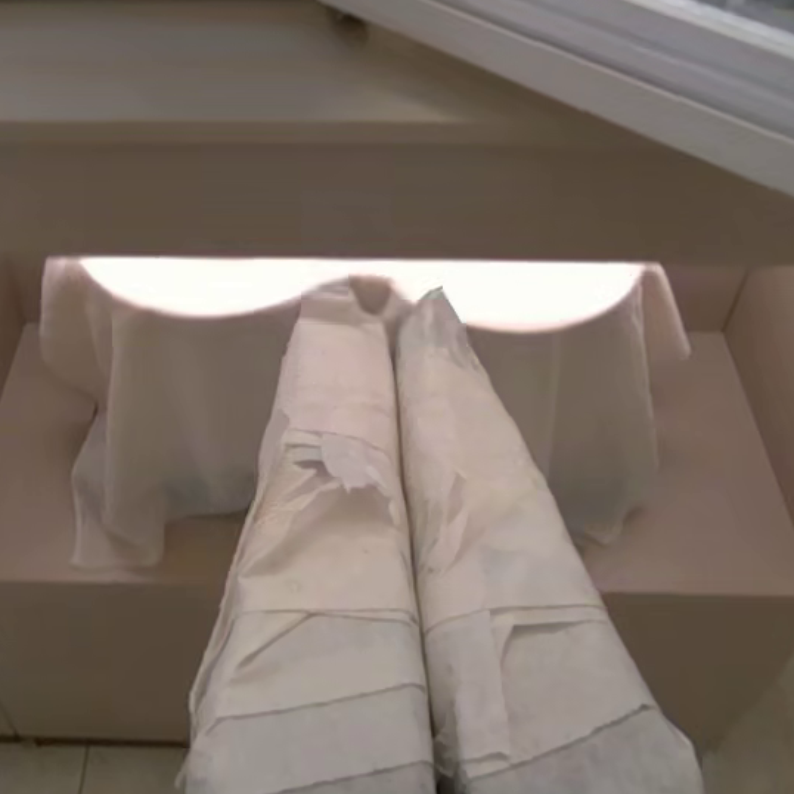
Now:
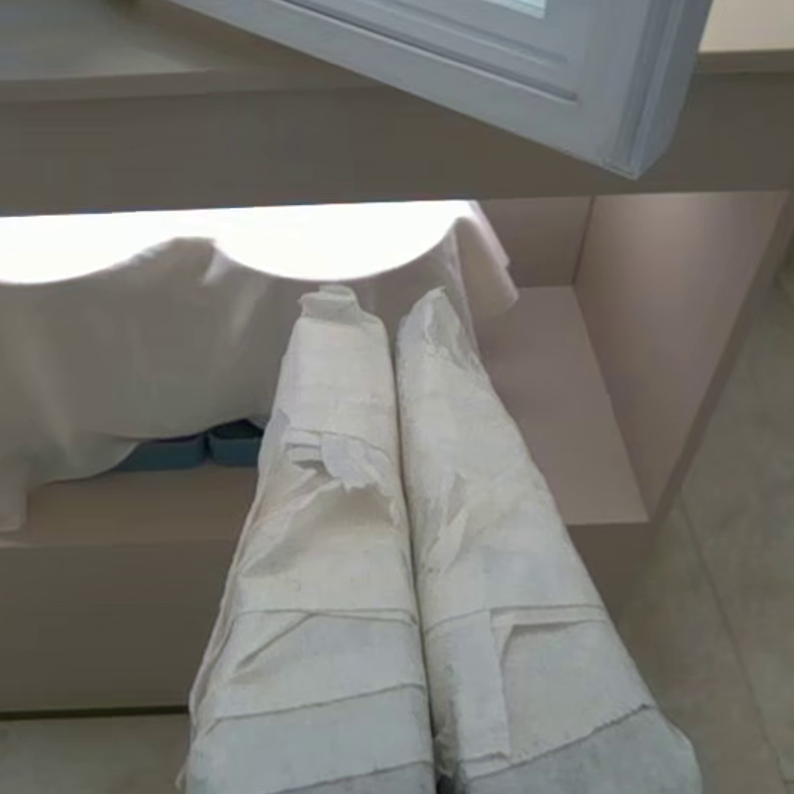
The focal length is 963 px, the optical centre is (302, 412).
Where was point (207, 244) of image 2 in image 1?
[383, 283]
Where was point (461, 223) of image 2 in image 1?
[647, 278]
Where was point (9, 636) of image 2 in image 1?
[126, 668]
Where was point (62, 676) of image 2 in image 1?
[172, 709]
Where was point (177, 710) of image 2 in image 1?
hidden
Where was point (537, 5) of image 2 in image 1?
out of view
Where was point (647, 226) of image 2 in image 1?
out of view
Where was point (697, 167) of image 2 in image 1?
out of view
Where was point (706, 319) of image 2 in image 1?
out of view
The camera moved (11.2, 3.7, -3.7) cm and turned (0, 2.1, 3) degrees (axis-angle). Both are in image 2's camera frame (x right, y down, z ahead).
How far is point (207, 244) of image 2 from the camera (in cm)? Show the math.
In image 1: (383, 283)
Lens distortion: small
With the camera's turn undone = (383, 283) rotated by (0, -2.1, -3) degrees = (341, 280)
Disparity in x = 341 − 207 = 134 px
Pixels from centre = 341 − 302 = 39 px
Depth = (focal length × move right − pixels from centre × move ahead) / disparity = (963 × 11.2 − 39 × (-3.7)) / 134 = (10785.6 − (-144.3)) / 134 = 10929.9 / 134 = 81.6 cm
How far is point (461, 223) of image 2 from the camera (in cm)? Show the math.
In image 1: (647, 278)
Lens distortion: small
With the camera's turn undone = (647, 278) rotated by (0, -2.1, -3) degrees = (600, 263)
Disparity in x = 600 − 461 = 139 px
Pixels from centre = 600 − 302 = 298 px
Depth = (focal length × move right − pixels from centre × move ahead) / disparity = (963 × 11.2 − 298 × (-3.7)) / 139 = (10785.6 − (-1102.6)) / 139 = 11888.2 / 139 = 85.5 cm
